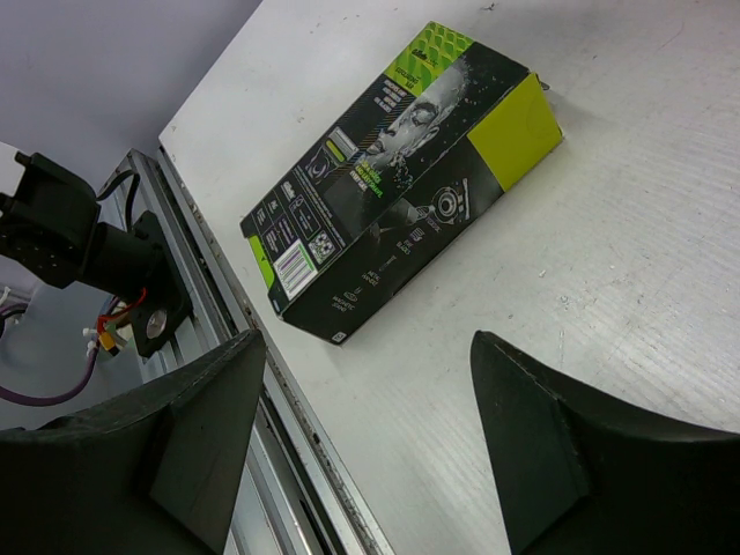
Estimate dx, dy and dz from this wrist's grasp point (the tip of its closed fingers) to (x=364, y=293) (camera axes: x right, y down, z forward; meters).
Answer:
(0.001, -0.009, 0.113)

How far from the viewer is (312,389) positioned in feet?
0.936

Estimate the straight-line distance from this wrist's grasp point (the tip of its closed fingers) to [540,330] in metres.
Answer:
0.110

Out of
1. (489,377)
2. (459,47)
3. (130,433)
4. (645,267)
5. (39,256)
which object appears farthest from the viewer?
(39,256)

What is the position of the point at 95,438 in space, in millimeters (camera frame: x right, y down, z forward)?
(-36, 22, 60)

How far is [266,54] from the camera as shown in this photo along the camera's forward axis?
531 mm

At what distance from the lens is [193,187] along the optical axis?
19.75 inches

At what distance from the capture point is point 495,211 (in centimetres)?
25.9

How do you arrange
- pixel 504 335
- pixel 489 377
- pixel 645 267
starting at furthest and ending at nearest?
pixel 504 335, pixel 645 267, pixel 489 377

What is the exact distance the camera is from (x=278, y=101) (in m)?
0.467

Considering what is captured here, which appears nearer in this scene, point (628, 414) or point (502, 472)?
point (628, 414)

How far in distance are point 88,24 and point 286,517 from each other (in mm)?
632

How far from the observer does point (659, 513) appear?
0.183 feet

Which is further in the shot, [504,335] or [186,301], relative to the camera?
[186,301]

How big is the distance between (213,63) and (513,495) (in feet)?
2.350

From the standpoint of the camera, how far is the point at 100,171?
66.7 cm

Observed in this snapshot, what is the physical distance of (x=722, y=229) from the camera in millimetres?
190

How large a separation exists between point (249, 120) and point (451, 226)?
0.323 m

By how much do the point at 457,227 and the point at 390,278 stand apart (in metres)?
0.048

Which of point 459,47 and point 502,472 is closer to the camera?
point 502,472

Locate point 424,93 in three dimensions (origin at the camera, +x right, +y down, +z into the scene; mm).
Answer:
(32, -101, 251)

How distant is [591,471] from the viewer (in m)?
0.067

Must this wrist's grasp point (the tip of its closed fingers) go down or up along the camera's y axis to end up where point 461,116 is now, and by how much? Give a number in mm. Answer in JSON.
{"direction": "up", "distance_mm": 99}

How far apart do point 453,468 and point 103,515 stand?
0.591 ft

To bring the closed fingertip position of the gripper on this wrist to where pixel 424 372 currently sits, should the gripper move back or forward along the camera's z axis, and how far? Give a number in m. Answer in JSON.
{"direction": "forward", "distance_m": 0.095}

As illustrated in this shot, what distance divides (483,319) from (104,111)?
63.3 cm

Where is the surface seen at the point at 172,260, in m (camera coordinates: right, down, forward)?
(-0.193, -0.015, 0.451)
